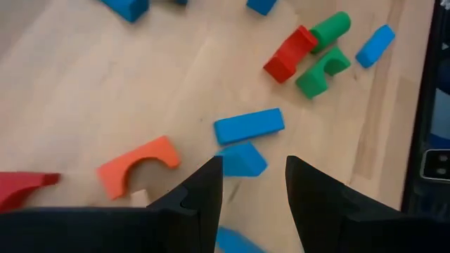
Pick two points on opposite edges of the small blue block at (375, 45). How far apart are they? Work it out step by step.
True size ~ 2.6 cm
Edge pixels: (368, 40), (382, 51)
Size in pixels = sqrt((382 - 368)**2 + (51 - 40)**2) = 18 px
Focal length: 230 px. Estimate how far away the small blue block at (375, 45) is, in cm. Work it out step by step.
Distance from the camera = focal length * true size / size in pixels = 230 * 2.6 / 18 = 33.2 cm
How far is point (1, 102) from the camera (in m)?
0.188
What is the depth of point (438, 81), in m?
0.361
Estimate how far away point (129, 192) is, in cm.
20.6
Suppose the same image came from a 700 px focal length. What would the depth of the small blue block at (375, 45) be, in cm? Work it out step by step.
Distance from the camera = focal length * true size / size in pixels = 700 * 2.6 / 18 = 101.1 cm
